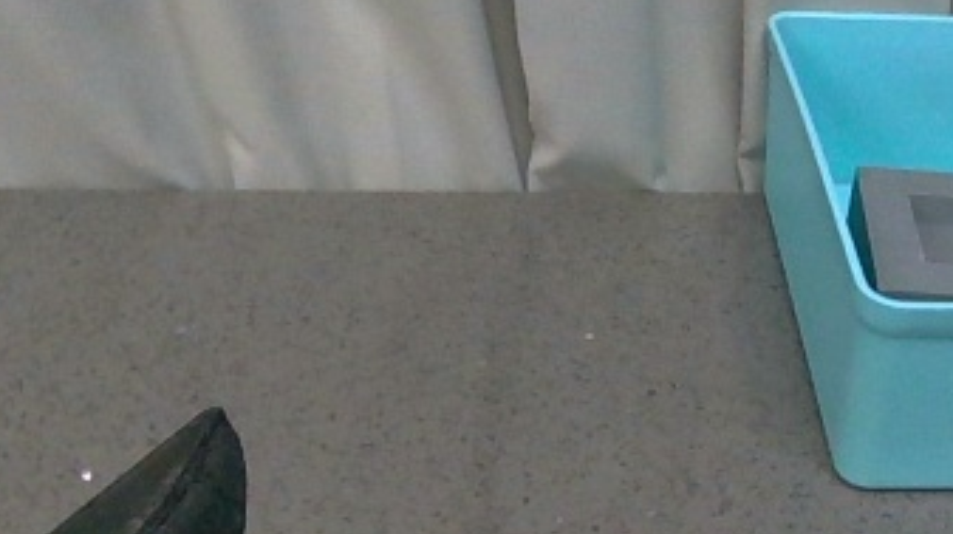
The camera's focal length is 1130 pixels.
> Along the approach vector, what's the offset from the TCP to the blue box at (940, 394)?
about 24.8 centimeters
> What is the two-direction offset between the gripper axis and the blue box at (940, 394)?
right: 11.7 centimeters, down: 19.2 centimeters
